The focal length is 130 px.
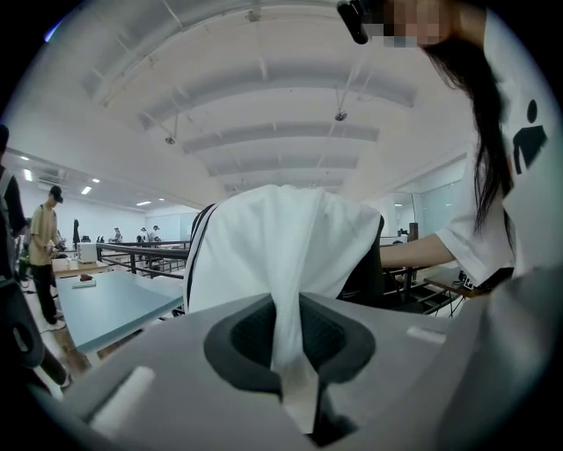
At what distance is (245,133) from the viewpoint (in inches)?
112.73

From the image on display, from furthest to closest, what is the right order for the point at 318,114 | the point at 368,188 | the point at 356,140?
the point at 368,188 > the point at 356,140 > the point at 318,114

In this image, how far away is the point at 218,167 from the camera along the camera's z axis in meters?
4.184

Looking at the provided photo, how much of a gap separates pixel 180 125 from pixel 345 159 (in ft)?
15.431

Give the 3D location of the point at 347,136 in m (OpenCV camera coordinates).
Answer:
(1.665, -2.329, 2.845)

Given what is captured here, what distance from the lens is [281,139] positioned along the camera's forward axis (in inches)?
122.29

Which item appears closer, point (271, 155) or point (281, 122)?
point (281, 122)

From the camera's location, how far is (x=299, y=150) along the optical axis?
138.91 inches

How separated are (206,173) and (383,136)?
5.679 metres

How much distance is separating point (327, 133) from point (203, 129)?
3047 mm

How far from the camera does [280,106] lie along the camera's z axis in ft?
6.918

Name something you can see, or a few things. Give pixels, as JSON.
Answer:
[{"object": "white cloth", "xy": [281, 255]}]

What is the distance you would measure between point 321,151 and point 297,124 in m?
1.246

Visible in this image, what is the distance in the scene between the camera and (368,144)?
3.061 meters

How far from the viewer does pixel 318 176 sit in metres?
4.952

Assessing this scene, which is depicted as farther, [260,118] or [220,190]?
[220,190]

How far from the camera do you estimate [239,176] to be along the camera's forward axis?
482.4 cm

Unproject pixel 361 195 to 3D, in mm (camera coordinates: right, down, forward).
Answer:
(2719, -1038, 4094)
